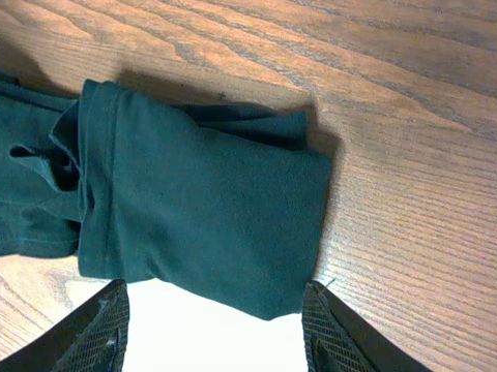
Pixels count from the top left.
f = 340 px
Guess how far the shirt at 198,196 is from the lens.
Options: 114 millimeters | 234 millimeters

234 millimeters

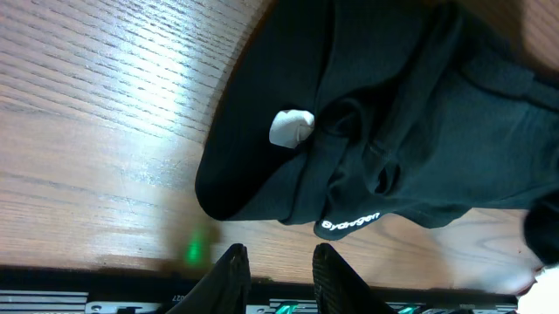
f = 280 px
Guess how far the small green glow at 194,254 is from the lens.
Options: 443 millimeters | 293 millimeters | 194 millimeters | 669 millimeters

293 millimeters

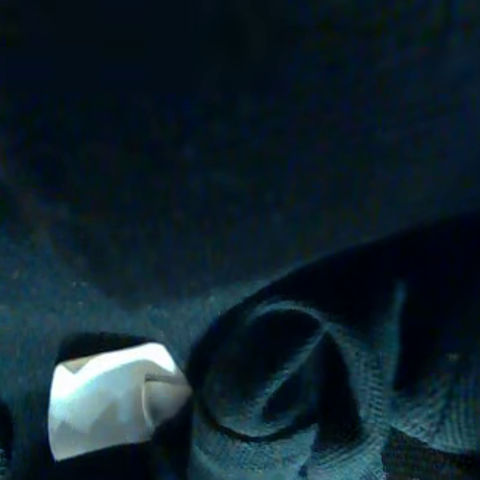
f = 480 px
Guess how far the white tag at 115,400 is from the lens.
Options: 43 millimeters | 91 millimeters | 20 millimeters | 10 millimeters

91 millimeters

